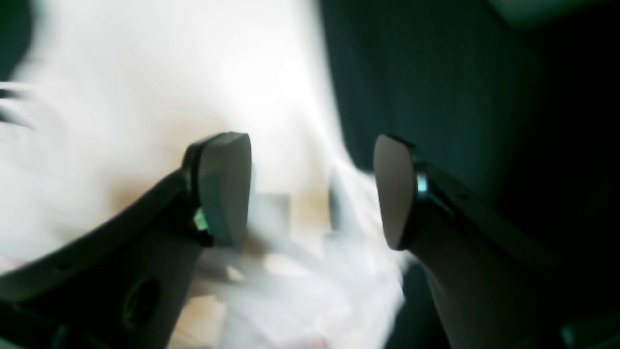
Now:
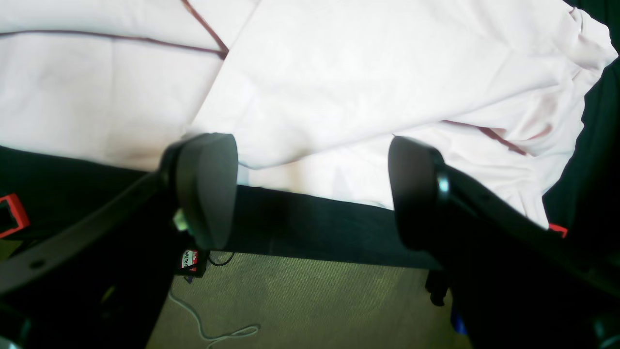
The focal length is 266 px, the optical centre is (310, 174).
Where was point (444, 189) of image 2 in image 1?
on the gripper
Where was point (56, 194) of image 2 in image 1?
out of view
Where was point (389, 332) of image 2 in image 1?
out of view
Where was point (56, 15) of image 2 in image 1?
out of view
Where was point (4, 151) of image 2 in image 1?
out of view
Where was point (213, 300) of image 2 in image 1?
out of view
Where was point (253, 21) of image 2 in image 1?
out of view
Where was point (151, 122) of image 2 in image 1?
out of view
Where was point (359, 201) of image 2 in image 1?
out of view
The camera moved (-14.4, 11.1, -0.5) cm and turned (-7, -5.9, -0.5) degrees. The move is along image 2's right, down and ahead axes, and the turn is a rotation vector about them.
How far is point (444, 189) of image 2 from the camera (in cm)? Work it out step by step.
Match in image 1: it moves with the camera, so can't triangulate
Estimated depth ≈ 7.1 cm
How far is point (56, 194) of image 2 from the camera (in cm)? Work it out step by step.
Match in image 1: out of view, so can't triangulate
Estimated depth ≈ 19.7 cm
